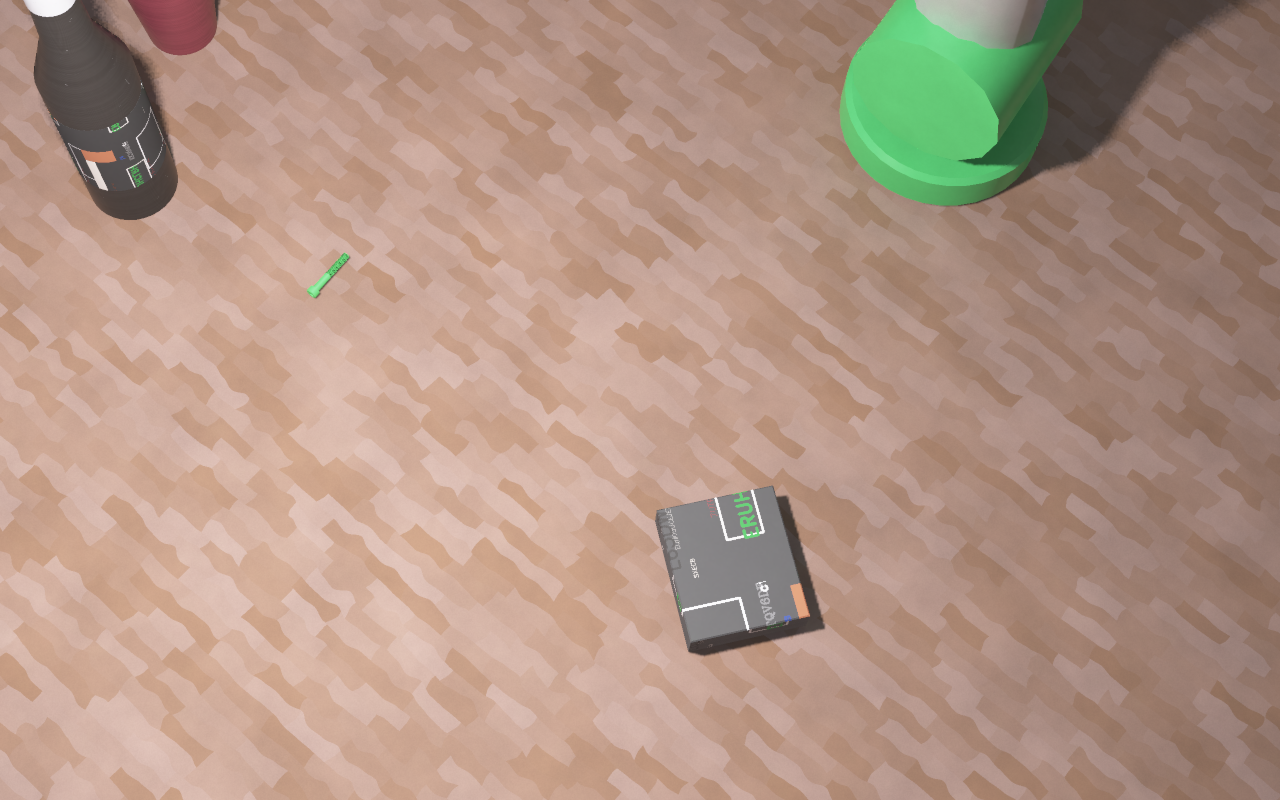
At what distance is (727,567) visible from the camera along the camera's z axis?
1100 millimetres

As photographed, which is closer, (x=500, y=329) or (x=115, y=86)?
(x=115, y=86)

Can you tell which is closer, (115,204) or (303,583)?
(303,583)

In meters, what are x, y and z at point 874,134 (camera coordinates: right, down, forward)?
(0.160, -0.181, 1.211)

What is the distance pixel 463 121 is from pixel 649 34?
0.496 ft

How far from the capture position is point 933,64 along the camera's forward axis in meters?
1.11

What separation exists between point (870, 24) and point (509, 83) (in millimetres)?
266

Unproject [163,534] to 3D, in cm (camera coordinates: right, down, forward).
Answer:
(-30.0, 8.5, 111.8)

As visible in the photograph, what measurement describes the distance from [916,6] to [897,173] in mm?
128

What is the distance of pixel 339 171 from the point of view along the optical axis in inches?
48.17

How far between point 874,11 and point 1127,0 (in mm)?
189

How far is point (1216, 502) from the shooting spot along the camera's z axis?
1154 millimetres

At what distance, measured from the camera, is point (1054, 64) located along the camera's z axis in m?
1.28

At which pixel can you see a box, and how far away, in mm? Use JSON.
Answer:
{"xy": [731, 568], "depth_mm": 1099}

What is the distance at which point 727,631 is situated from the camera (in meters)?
1.08

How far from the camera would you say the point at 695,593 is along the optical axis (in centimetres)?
109.2

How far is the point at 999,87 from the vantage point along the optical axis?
1.11 metres

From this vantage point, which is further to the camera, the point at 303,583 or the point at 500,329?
the point at 500,329
